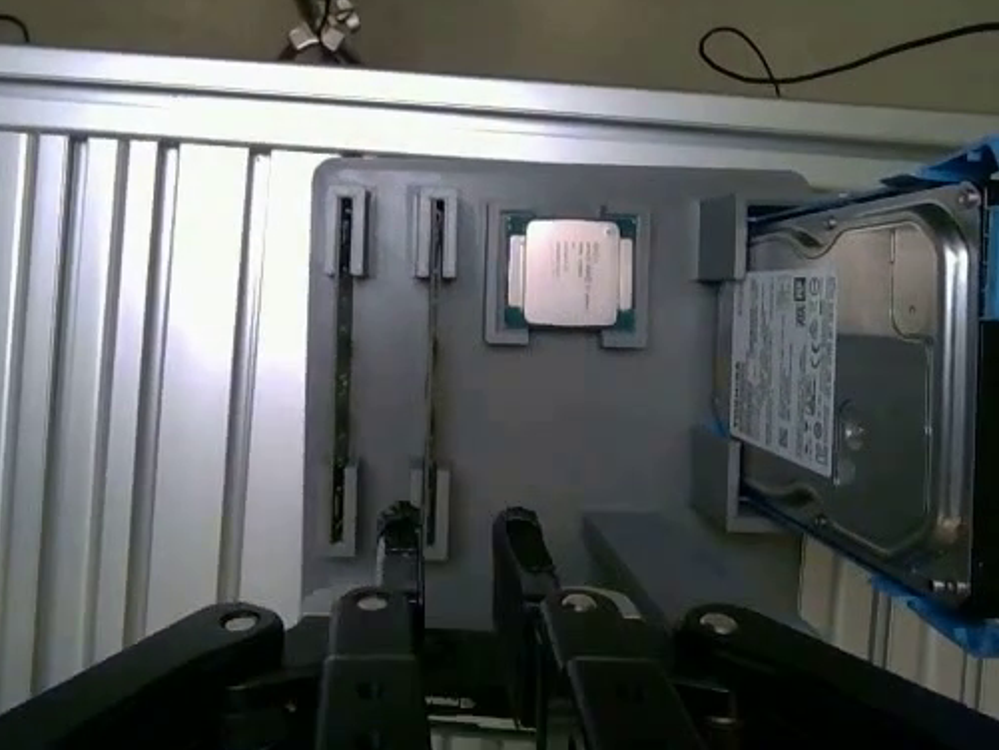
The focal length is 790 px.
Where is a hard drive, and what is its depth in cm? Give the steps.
Pixel: (868, 391)
Edges: (868, 197), (874, 566)
Span in the image = √((874 − 868)² + (566 − 197)²) = 369 px
True span ≈ 10.1 cm
Distance from the camera = focal length × true span ÷ span in the image = 790 × 10.1 ÷ 369 = 21.6 cm
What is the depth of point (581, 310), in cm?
31.1
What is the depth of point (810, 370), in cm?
24.1
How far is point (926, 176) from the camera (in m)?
0.195
